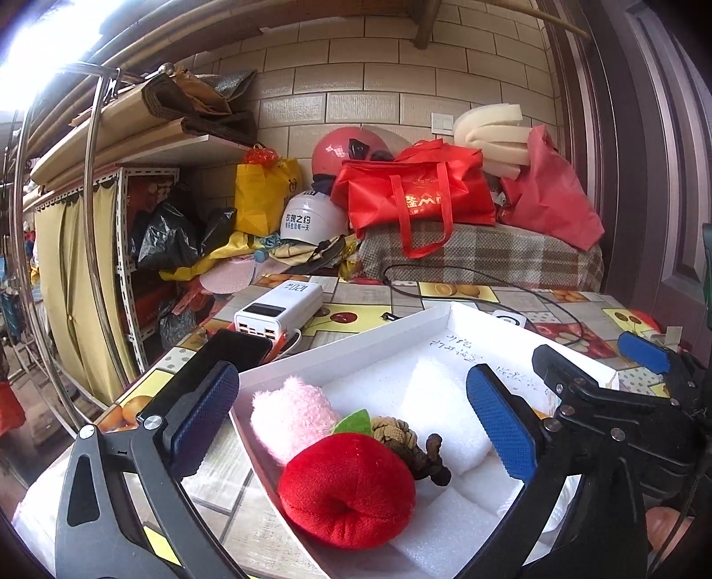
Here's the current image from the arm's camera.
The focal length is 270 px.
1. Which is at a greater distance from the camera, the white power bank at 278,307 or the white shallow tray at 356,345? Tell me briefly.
The white power bank is farther.
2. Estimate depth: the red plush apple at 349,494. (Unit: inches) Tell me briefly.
Looks like 3.8 inches.
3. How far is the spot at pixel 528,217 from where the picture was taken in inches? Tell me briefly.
I'd estimate 23.9 inches.
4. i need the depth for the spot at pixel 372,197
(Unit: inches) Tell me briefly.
The depth is 24.2 inches.
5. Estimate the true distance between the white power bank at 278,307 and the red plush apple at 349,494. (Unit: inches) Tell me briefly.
approx 10.4 inches
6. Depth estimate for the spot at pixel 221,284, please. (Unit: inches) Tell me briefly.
Approximately 28.8 inches.
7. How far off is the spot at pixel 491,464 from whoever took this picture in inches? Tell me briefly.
Somewhere near 6.0 inches.
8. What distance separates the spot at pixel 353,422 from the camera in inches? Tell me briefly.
About 5.7 inches from the camera.
